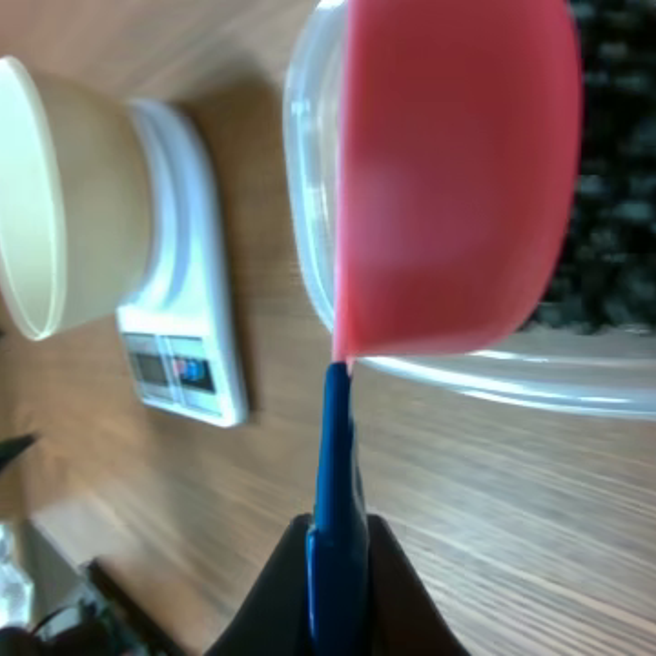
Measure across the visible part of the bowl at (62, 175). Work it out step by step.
Physical size: about 13.7 cm
Opposite edges: (50, 77), (81, 323)
Size in the image = sqrt((81 - 50)^2 + (323 - 77)^2) = 248 px
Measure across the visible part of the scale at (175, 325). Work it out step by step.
Physical size: about 21.4 cm
Opposite edges: (144, 101), (189, 415)
Size in the image = sqrt((189 - 144)^2 + (415 - 101)^2) = 317 px
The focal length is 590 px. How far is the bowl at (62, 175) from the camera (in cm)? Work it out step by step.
Distance from the camera = focal length * physical size / size in the image = 590 * 13.7 / 248 = 32.6 cm
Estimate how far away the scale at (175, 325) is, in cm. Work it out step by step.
Distance from the camera = focal length * physical size / size in the image = 590 * 21.4 / 317 = 39.8 cm
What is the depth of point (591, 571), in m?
0.219
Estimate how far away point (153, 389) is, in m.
0.468
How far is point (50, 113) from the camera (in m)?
0.304
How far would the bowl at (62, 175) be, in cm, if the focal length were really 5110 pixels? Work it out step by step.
Distance from the camera = focal length * physical size / size in the image = 5110 * 13.7 / 248 = 282.3 cm
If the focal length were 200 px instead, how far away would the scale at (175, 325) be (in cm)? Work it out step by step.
Distance from the camera = focal length * physical size / size in the image = 200 * 21.4 / 317 = 13.5 cm
